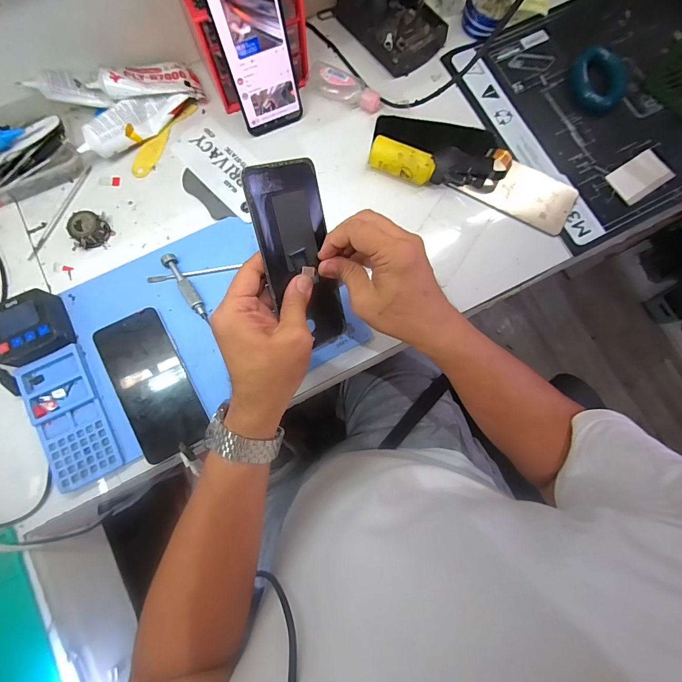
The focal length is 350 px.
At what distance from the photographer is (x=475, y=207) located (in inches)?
17.90

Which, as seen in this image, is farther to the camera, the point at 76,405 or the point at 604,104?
the point at 604,104

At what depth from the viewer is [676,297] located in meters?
1.173

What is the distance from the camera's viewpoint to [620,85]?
0.477m

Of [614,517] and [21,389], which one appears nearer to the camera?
[614,517]

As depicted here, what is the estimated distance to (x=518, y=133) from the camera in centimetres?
47.7

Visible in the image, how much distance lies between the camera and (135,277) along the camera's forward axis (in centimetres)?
42.9

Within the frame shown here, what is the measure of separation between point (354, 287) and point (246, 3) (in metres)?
0.323

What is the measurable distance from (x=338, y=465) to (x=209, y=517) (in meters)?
0.199

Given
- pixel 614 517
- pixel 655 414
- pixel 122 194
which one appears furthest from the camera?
pixel 655 414

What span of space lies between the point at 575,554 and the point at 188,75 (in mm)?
643

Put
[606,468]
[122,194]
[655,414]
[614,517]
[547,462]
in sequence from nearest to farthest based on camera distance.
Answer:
1. [614,517]
2. [606,468]
3. [547,462]
4. [122,194]
5. [655,414]

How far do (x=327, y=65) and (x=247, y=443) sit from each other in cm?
49.0

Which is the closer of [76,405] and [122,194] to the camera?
[76,405]

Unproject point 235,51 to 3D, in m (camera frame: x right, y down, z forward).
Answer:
(-0.117, -0.320, 0.394)

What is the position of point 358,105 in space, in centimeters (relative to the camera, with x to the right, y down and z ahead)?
(2.3, -31.7, 48.0)

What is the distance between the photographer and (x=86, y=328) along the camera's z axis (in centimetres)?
41.4

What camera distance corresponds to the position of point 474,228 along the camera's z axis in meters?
0.450

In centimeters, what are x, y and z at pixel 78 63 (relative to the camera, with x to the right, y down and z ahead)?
(-31.5, -33.2, 42.4)

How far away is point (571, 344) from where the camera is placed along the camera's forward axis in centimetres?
118.8

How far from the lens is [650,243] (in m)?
1.183

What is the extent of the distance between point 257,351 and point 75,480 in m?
0.284

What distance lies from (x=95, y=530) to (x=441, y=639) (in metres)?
0.472
